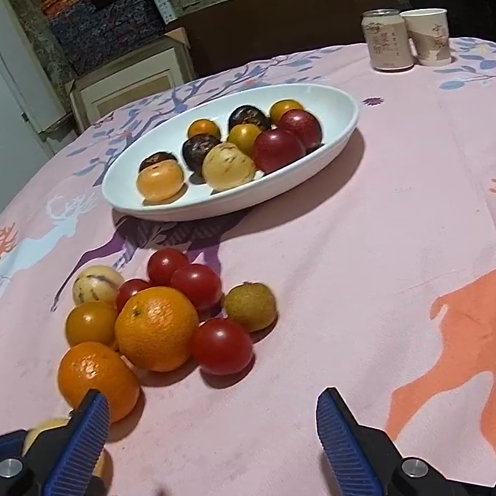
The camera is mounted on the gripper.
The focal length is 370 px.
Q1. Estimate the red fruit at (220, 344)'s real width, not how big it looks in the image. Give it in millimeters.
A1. 31 mm

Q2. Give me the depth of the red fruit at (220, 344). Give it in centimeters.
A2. 17.7 cm

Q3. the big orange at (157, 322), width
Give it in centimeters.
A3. 4.0 cm

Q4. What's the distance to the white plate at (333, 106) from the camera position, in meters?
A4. 0.317 m

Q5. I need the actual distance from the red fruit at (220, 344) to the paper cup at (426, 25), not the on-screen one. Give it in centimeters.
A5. 51.7 cm

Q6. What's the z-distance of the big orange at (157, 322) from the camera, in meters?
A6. 0.186 m

